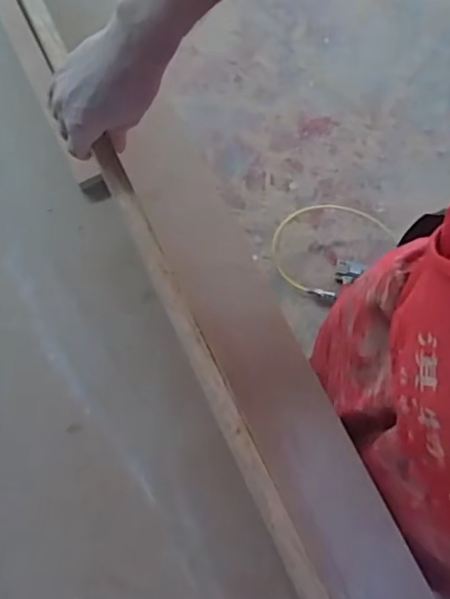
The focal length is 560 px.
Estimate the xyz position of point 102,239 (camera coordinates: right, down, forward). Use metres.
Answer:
(-0.141, -0.070, 0.617)

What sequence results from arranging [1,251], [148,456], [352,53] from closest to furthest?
[148,456], [1,251], [352,53]

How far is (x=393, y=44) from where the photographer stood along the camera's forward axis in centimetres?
159.7

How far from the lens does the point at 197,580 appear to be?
0.542m

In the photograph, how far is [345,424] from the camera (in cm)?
60.2

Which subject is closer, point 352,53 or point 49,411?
point 49,411

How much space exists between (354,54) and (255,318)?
4.174ft

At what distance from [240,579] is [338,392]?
0.233 m

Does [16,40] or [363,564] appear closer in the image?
[363,564]

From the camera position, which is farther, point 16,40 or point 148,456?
point 16,40

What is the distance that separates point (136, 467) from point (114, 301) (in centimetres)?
17.2

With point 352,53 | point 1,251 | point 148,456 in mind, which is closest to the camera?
point 148,456

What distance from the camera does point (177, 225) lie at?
2.030ft

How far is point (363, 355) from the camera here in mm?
608

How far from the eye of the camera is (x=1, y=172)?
2.026ft

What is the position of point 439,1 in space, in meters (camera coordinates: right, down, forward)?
(0.615, -0.871, 1.617)

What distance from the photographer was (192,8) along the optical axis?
1.299 ft

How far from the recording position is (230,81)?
1583mm

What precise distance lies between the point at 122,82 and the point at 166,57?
41mm

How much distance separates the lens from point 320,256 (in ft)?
4.708

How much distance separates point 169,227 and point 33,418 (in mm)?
246

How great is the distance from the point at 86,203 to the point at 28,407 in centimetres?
22.9

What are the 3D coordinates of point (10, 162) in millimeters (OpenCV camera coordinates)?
(-252, -162, 618)
